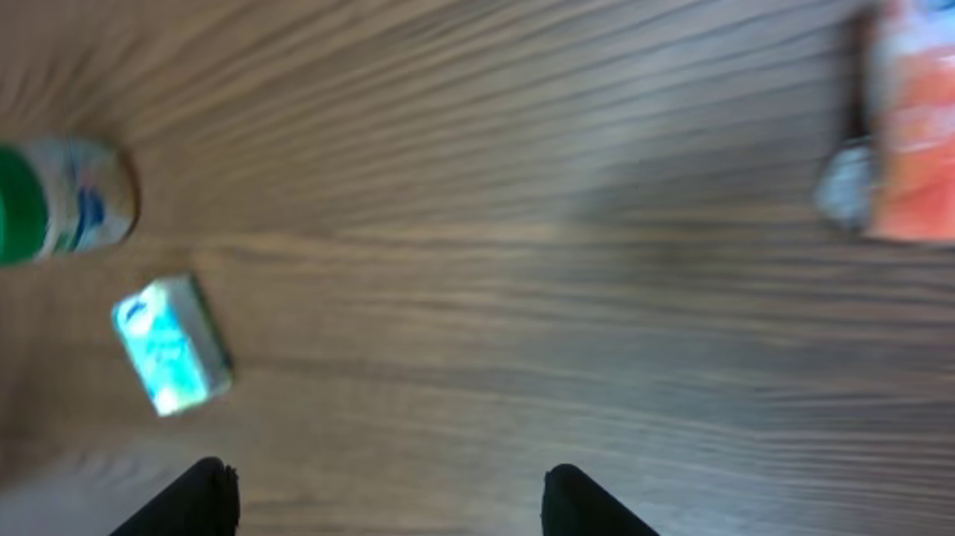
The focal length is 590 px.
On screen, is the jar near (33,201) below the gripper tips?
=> No.
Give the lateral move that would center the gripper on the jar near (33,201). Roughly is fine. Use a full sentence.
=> The side-to-side move that centers the gripper on the jar near (33,201) is 19 centimeters left.
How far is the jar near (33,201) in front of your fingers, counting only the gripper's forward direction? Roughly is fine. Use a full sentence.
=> Along the tool axis, the jar near (33,201) sits beyond the tool tip by 22 centimeters.
